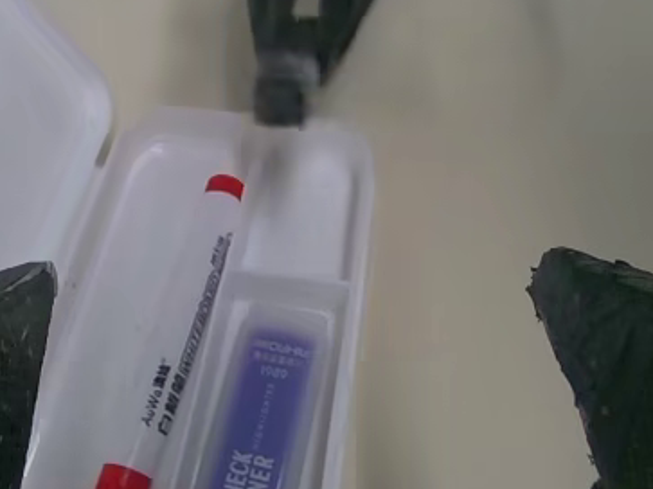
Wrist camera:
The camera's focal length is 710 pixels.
closest between pixel (542, 62) and pixel (231, 229): pixel (231, 229)
pixel (612, 135) ↔ pixel (231, 229) distance: 13.4 centimetres
pixel (159, 67) depth value: 26.7 centimetres
